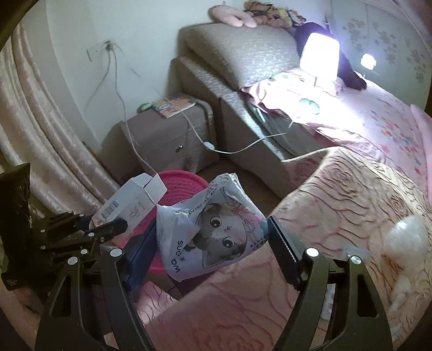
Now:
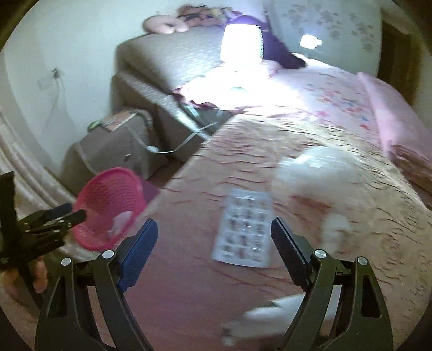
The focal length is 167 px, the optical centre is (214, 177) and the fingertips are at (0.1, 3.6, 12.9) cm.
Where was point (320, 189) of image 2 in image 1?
[404, 253]
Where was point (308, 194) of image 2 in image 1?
[394, 256]
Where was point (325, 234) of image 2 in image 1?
[394, 293]
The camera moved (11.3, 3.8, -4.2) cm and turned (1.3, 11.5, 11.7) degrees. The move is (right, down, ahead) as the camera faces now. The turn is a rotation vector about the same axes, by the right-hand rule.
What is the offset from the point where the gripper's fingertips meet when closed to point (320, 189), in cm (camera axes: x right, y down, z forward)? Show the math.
Match in image 1: (404, 253)
Lens distortion: too large to triangulate
Depth by eye ~ 17.5 cm
Right of the camera ~ 13.0 cm
Down from the camera ~ 1.4 cm
Offset = (right, down, depth) - fingertips = (13.0, 1.4, 17.5) - (0.1, 3.6, 12.9) = (12.9, -2.2, 4.6) cm
Would closing now pinch that exact spot? no
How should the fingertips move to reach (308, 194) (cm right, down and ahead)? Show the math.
Match in image 1: (394, 256)
Lens distortion: too large to triangulate
Depth by eye ~ 18.0 cm
Right of the camera ~ 11.4 cm
Down from the camera ~ 2.0 cm
Offset = (right, down, depth) - fingertips = (11.4, 2.0, 18.0) - (0.1, 3.6, 12.9) = (11.3, -1.6, 5.1) cm
Would closing now pinch that exact spot? no
